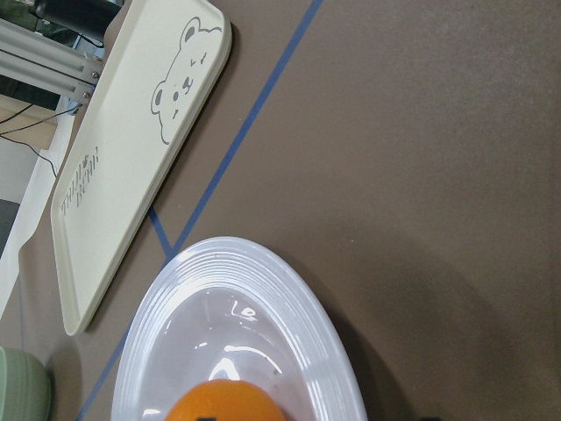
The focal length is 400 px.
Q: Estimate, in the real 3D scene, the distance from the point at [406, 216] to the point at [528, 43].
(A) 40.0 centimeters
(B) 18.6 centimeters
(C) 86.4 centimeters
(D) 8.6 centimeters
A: D
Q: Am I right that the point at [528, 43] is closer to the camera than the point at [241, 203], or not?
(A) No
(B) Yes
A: B
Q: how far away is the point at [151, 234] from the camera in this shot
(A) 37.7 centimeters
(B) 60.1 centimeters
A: A
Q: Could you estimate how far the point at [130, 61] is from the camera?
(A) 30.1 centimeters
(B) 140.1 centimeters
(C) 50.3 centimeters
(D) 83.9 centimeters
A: C
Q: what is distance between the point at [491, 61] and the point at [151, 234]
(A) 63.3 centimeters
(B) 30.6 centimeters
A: B
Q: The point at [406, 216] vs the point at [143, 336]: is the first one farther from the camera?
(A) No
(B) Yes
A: A
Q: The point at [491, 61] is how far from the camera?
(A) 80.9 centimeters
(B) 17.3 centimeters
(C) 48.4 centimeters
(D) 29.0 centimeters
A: B
